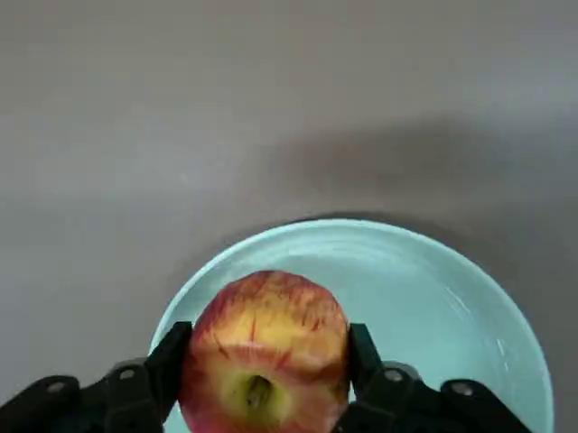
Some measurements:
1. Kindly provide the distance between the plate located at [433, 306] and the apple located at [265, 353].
Between the plate located at [433, 306] and the apple located at [265, 353], the distance is 10.0 cm.
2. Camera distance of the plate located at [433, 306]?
The depth of the plate located at [433, 306] is 17.5 cm.
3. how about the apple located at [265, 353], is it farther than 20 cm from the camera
no
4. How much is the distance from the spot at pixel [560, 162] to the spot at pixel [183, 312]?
Measured in 3D, the distance from the spot at pixel [560, 162] to the spot at pixel [183, 312] is 20.0 cm.
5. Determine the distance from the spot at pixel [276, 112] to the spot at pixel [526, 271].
In the real scene, the spot at pixel [276, 112] and the spot at pixel [526, 271] are separated by 15.1 cm, point to point.
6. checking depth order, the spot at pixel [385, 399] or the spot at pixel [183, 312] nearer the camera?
Between the spot at pixel [385, 399] and the spot at pixel [183, 312], the lens is nearest to the spot at pixel [385, 399].
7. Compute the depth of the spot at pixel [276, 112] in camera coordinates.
The depth of the spot at pixel [276, 112] is 17.8 cm.
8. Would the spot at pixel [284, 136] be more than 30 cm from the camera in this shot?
no
